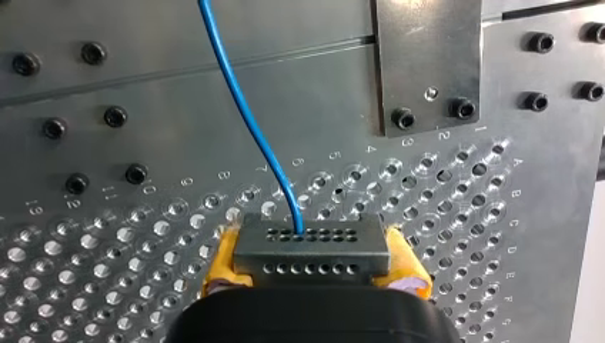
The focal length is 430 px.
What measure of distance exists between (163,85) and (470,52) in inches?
5.87

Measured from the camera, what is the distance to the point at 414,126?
0.731 feet

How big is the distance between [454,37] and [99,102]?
0.567 feet

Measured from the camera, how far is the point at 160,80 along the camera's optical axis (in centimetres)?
20.5

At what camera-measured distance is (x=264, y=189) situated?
235 mm

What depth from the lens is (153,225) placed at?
23.7 centimetres

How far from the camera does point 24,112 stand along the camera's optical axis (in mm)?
205

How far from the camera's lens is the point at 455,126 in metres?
0.227

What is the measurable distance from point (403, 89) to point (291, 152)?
0.213 ft

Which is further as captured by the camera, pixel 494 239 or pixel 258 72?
pixel 494 239

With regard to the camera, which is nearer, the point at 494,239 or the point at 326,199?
the point at 326,199

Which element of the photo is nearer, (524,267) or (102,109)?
(102,109)

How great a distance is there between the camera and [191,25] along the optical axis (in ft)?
0.644

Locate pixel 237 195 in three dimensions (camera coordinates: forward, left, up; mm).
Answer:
(235, 37, -6)

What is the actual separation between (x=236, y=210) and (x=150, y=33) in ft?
0.325

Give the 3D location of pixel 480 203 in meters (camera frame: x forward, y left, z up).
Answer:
(0.254, -0.104, -0.012)

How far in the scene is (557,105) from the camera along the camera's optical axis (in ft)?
0.762

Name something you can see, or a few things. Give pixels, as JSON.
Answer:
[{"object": "blue cable", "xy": [250, 122]}, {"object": "grey connector", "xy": [311, 242]}]
